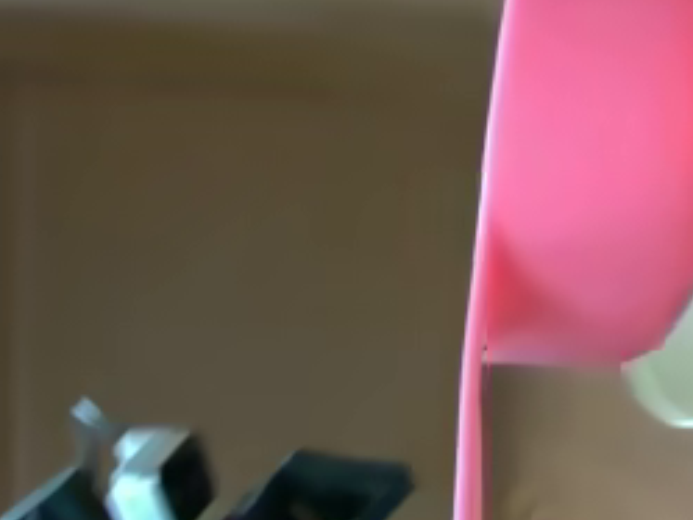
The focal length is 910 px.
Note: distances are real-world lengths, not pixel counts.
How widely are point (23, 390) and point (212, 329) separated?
23.4 cm

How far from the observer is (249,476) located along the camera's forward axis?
1.112 metres

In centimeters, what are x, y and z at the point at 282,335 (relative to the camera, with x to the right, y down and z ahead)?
(-7.3, 9.3, 111.8)

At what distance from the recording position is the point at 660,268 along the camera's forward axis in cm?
12.1

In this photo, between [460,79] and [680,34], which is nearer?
[680,34]

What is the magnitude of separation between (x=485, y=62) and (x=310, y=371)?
0.439 meters

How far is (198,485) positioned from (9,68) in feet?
2.721

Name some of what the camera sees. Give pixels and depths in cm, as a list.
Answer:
- pink scoop (613,148): 11.8 cm

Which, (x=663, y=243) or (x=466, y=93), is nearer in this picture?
(x=663, y=243)

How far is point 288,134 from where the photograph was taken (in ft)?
3.707

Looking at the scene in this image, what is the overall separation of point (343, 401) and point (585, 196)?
3.320ft

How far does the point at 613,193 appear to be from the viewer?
0.387 feet

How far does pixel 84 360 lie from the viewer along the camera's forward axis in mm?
1130

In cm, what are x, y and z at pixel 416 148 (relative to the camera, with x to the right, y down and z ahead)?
(8.9, -13.6, 112.2)

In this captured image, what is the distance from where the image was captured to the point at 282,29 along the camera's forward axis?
3.723 ft

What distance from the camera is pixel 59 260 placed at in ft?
3.736

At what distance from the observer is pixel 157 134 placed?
1139 mm
